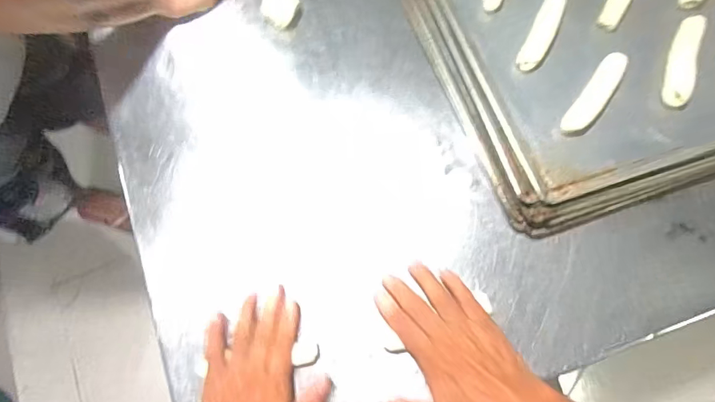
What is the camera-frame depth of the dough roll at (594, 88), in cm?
43.1
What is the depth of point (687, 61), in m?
0.427
